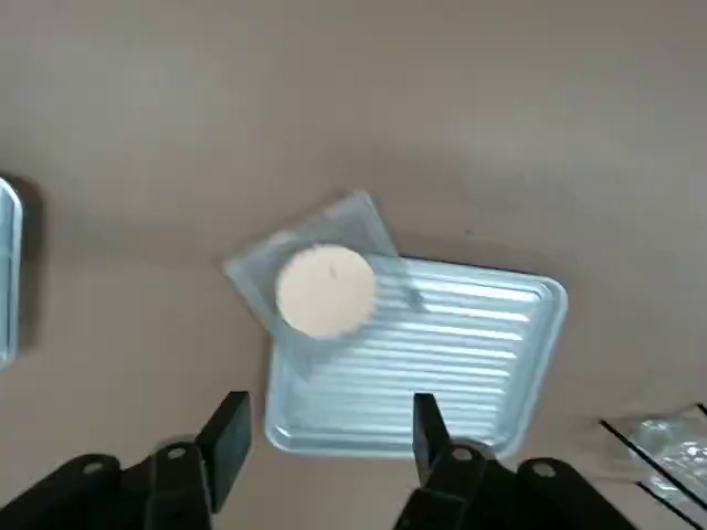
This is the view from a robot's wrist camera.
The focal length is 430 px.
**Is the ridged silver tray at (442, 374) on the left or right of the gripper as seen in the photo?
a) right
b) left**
a

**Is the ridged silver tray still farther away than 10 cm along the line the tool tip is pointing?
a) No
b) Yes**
b

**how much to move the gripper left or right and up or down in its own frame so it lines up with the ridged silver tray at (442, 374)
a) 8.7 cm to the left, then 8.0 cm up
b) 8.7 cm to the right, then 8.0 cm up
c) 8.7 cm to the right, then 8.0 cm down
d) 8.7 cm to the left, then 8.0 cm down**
c

